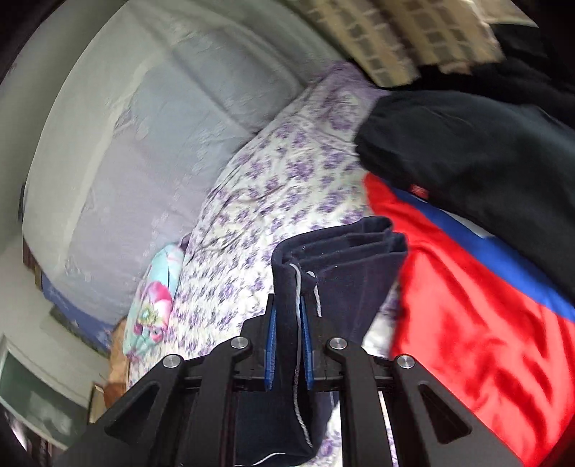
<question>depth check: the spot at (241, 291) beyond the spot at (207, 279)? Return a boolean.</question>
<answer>False</answer>
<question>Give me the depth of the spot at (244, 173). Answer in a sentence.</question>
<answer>From the look of it, the spot at (244, 173) is 70.1 centimeters from the camera.</answer>
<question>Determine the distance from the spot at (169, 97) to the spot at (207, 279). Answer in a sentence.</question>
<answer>A string stretched from the spot at (169, 97) to the spot at (207, 279) would measure 66.3 centimeters.</answer>
